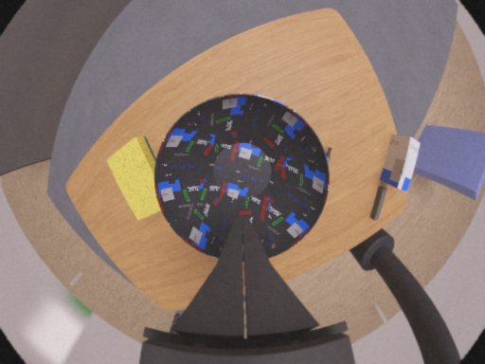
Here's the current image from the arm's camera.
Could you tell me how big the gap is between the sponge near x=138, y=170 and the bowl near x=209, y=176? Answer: 36 millimetres
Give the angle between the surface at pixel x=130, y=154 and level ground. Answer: 0 degrees
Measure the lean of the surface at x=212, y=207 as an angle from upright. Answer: 39 degrees
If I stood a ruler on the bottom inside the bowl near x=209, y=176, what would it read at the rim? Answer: 73 millimetres
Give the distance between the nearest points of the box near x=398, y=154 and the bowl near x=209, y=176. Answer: 144 millimetres
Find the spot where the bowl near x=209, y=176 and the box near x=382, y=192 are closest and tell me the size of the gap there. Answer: 154 millimetres
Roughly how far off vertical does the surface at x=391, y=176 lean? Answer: 0 degrees
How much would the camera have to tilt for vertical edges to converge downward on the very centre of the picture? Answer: 17 degrees
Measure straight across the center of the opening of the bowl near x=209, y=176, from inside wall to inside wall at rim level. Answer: 172 millimetres
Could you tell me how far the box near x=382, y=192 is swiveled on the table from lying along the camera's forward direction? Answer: 1 degree
